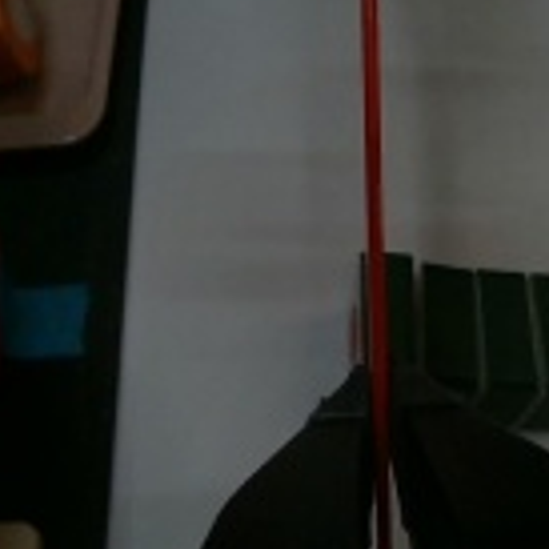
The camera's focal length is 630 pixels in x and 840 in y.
### How far away from the viewer does the sushi roll @ x=478, y=334 sit? Round it.
Close to 23 cm.

### What's the straight distance from the white board @ x=294, y=150 over to the sushi roll @ x=478, y=334? Round it.
Roughly 12 cm.

### Could you estimate how far the white board @ x=294, y=150 is from the camera? Round it.
I'd say 30 cm.

### How far does pixel x=470, y=514 sit from pixel x=150, y=278? Round it.
~21 cm

### distance from camera to pixel x=226, y=218? Round it.
The camera is 29 cm from pixel x=226, y=218.

### Which is nearer to us in this shot, pixel x=150, y=278 or pixel x=478, y=334?
Pixel x=478, y=334, it seems.

### How do pixel x=54, y=334 and pixel x=470, y=174 compare, which is closer to the camera?
Pixel x=54, y=334, by the look of it.

